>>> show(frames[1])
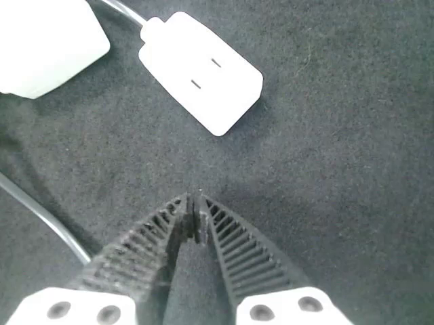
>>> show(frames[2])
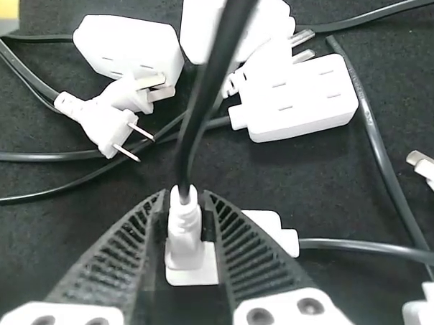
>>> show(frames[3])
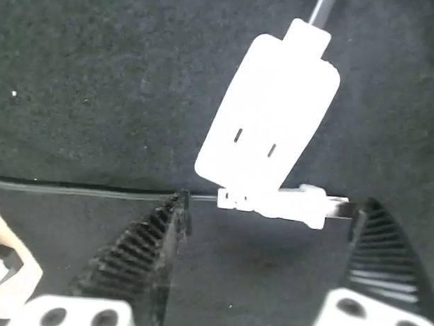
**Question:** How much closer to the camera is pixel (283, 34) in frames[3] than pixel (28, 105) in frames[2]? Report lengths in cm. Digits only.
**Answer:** 7.6

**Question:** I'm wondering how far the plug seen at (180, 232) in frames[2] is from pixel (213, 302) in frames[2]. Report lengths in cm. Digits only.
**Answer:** 4.8

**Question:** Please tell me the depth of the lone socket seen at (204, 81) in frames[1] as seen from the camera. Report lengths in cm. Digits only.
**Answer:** 12.1

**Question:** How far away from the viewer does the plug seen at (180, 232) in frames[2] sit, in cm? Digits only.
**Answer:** 11.8

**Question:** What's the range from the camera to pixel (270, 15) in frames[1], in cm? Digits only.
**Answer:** 14.2

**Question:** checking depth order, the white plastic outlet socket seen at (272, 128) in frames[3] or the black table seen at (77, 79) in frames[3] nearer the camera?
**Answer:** white plastic outlet socket

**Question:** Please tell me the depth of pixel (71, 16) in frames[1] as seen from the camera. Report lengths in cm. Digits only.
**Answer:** 12.3

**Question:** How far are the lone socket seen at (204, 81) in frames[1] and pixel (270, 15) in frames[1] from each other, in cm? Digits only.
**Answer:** 5.0

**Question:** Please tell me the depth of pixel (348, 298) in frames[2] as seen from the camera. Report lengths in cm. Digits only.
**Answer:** 14.2

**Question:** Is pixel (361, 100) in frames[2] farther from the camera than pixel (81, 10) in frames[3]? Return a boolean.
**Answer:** True

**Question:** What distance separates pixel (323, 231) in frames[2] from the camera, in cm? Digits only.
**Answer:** 15.0

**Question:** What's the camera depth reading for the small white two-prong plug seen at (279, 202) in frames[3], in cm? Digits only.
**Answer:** 12.5

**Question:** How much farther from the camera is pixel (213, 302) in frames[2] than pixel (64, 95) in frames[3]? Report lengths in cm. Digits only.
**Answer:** 2.3

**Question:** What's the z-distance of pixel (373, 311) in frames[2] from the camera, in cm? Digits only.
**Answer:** 14.0

